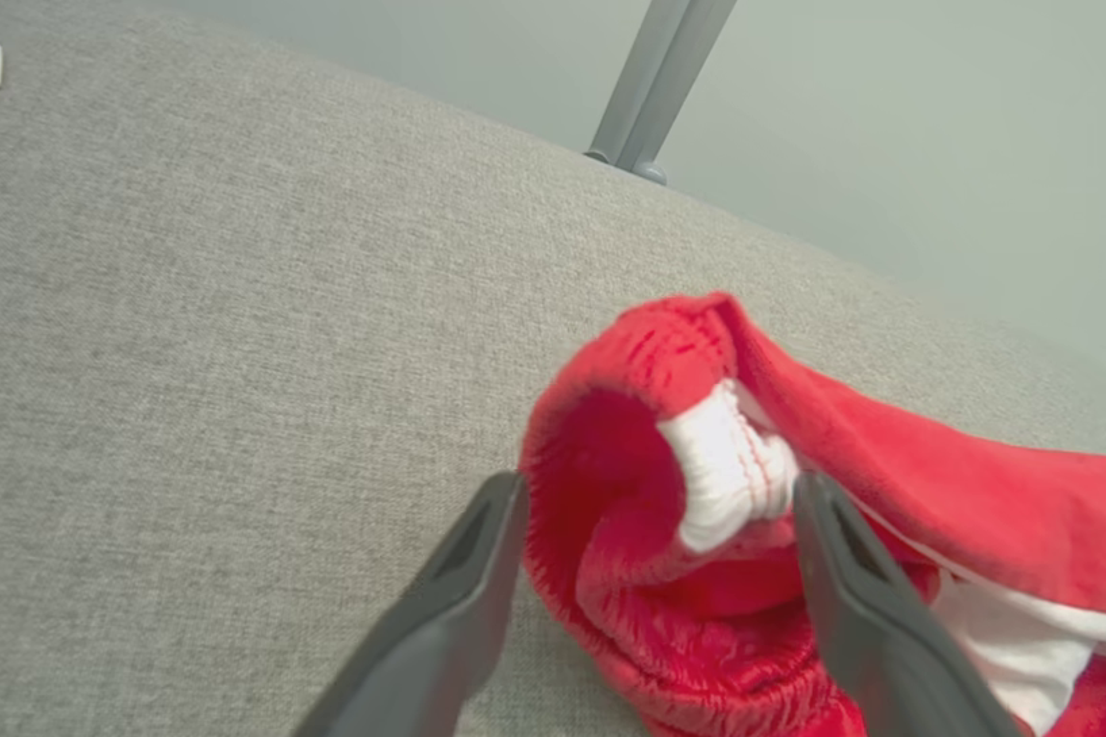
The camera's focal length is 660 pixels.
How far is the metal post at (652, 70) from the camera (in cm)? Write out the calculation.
Real size ~ 6.4 cm
Edges: (627, 60), (692, 87)
Size in the image = sqrt((692 - 627)**2 + (87 - 60)**2) = 70 px
Distance from the camera = focal length * real size / size in the image = 660 * 6.4 / 70 = 60.3 cm
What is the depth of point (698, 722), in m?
0.135
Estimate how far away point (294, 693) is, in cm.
12.3
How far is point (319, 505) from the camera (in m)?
0.146
